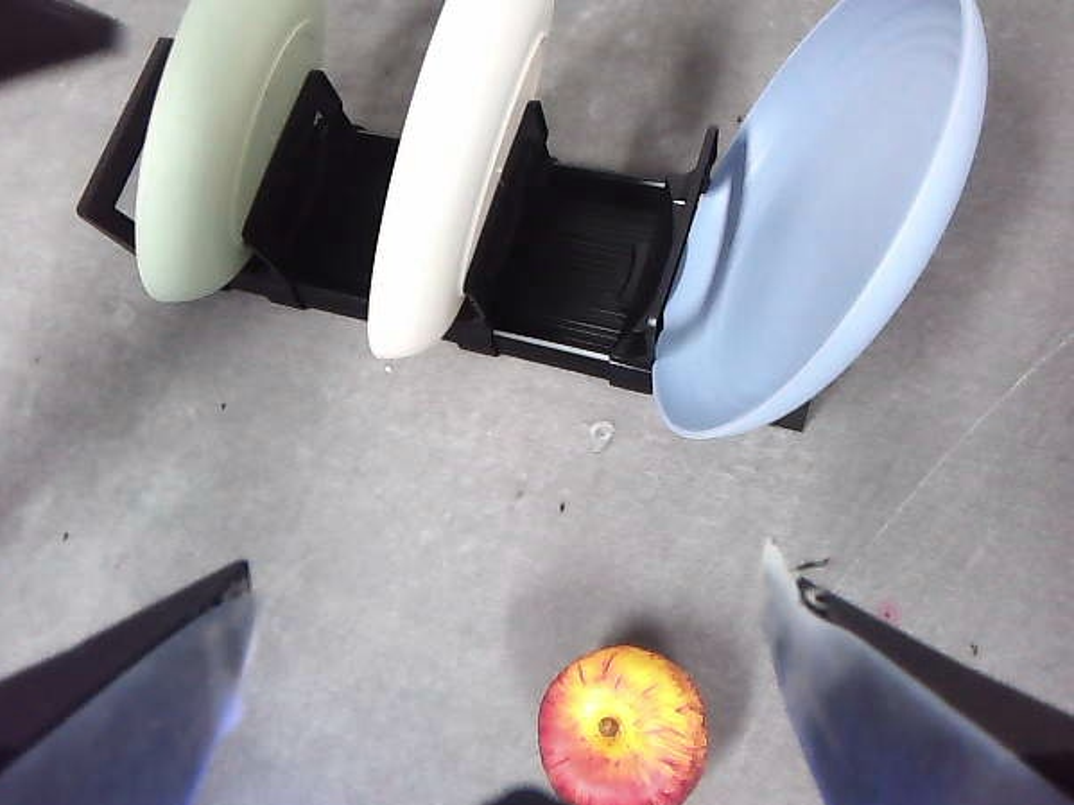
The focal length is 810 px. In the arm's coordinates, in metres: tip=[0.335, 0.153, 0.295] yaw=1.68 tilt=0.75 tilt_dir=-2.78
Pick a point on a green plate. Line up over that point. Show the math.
Green plate: at (223, 126)
Where the gripper would land: (635, 678)
Offset right in the picture ≈ -0.157 m
Offset up in the picture ≈ 0.220 m
Picture right, in the arm's axes = (cos(yaw), sin(yaw)) = (cos(1.68), sin(1.68)) = (-0.109, 0.994)
Picture up, in the arm's axes = (-sin(yaw), cos(yaw)) = (-0.994, -0.109)
Move = offset right × picture right + offset up × picture up = -0.157 × (-0.109, 0.994) + 0.220 × (-0.994, -0.109) = (-0.202, -0.180) m
New position = tip + move = (0.335, 0.153) + (-0.202, -0.180) = (0.133, -0.027) m
Length of the move = √((-0.202)² + (-0.180)²) = 0.271 m
Lined up already (within 0.02 m)? 0.271 ≥ 0.02, so no
